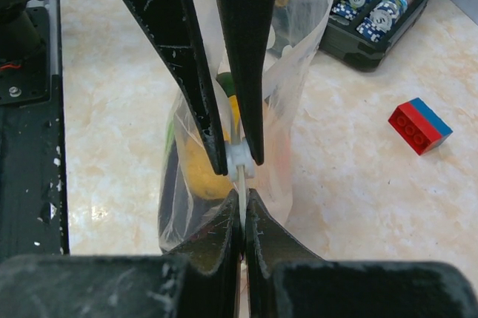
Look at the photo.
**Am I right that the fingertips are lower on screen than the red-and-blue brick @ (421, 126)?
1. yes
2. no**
1.

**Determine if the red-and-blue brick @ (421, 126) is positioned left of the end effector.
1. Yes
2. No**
2.

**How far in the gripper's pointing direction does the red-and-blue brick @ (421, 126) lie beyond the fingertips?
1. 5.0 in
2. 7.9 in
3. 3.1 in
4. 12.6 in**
2.

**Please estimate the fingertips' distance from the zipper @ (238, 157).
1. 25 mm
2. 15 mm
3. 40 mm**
3.

